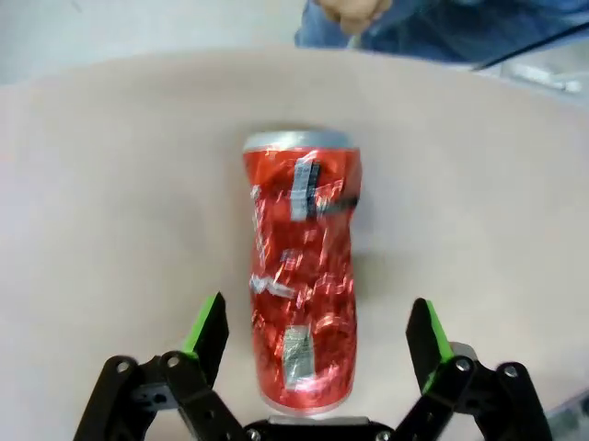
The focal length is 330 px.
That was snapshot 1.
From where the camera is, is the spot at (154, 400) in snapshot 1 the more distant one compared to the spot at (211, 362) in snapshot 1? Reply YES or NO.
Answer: NO.
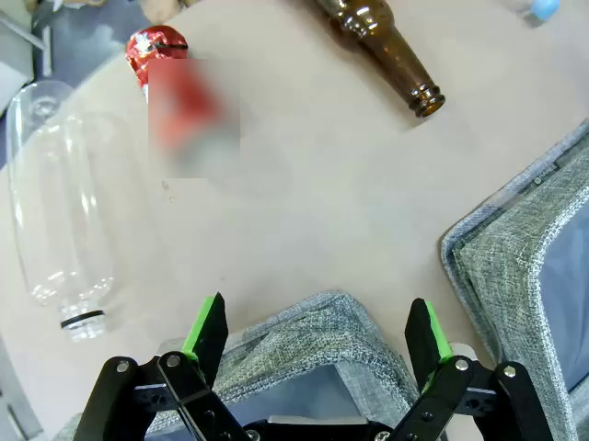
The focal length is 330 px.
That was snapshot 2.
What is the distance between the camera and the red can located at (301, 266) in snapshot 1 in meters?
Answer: About 0.126 m.
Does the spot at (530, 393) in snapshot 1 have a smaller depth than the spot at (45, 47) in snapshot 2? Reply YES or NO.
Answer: YES.
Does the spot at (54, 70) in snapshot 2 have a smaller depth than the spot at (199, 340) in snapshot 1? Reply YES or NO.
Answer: NO.
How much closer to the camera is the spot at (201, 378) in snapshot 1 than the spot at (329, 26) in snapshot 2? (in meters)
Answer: 0.138 m.
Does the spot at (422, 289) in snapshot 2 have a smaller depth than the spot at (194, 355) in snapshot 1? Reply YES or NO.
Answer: NO.
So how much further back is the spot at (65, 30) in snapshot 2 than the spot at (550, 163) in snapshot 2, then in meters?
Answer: About 0.941 m.
